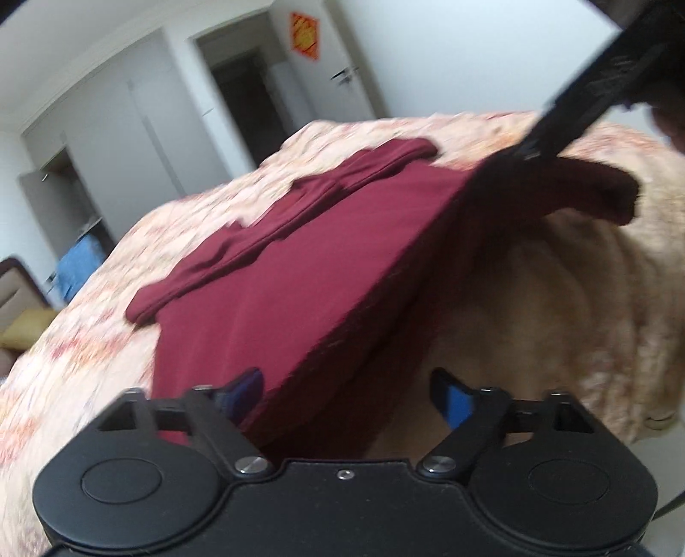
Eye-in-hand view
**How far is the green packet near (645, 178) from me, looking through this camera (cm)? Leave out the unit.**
No green packet in this image

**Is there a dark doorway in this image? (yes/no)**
Yes

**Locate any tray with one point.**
Tray not found

